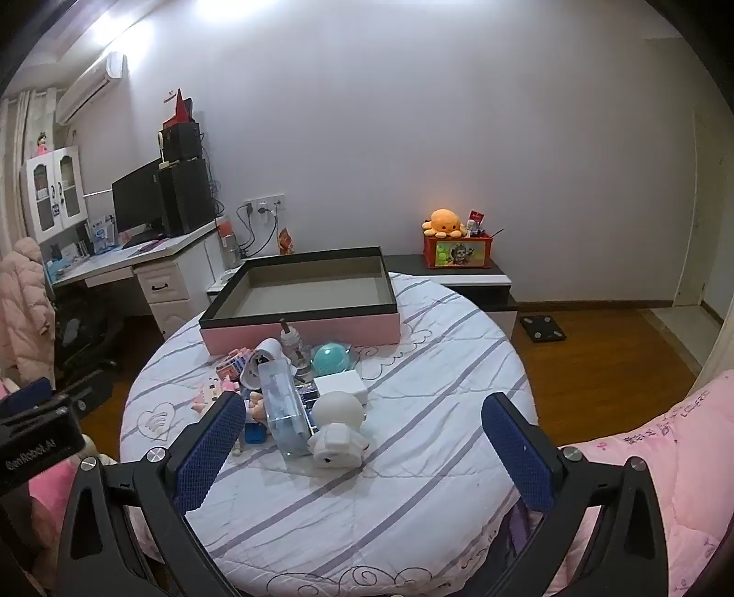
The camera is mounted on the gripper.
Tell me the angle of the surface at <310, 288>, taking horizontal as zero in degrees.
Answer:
2°
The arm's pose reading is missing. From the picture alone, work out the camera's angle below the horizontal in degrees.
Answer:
28°
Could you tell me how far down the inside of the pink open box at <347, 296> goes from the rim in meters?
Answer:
0.05 m
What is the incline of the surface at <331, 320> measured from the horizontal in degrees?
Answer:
84°
